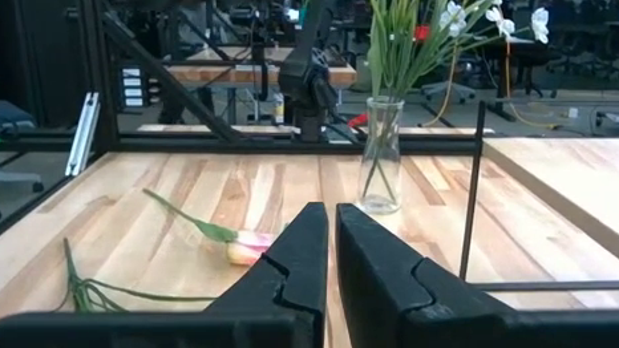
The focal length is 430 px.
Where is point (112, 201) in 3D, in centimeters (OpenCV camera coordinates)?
(-26.2, 3.6, 57.1)

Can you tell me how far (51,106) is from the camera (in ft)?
10.839

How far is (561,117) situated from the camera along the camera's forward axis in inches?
144.74

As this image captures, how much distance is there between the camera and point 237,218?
53.6 centimetres

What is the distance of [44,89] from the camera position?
3249 mm

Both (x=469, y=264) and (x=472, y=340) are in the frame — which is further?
(x=469, y=264)

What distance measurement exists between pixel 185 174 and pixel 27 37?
3.250 m

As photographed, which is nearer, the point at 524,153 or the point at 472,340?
the point at 472,340

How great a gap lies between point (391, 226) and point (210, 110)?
1.316 feet

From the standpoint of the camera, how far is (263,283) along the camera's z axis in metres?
0.066

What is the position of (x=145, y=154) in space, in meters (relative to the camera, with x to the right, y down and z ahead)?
(-0.287, -0.034, 0.749)

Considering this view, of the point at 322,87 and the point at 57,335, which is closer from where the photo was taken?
the point at 57,335

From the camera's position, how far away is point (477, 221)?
54.7cm

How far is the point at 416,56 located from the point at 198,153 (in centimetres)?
43.5

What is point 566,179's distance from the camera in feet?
0.940

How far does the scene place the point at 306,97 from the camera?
2.428ft

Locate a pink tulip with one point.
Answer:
[250,249]

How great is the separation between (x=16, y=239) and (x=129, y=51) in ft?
1.229
